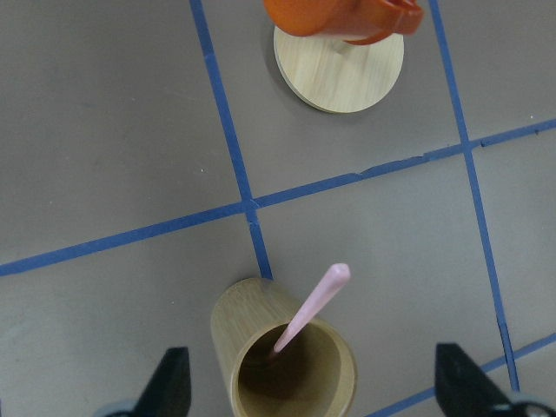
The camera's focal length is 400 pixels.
Q1. Is the round wooden stand at x=340, y=77 less than 30 inches from the camera? (yes/no)
A1. yes

Q2. Is the pink chopstick at x=312, y=314 less than 5.6 inches from the camera? (yes/no)
A2. no

Q3. Is the spot at pixel x=29, y=343 less than 20 inches from the camera? (yes/no)
A3. yes

Q4. Is the spot at pixel x=9, y=60 less than 27 inches from the camera? (yes/no)
A4. yes

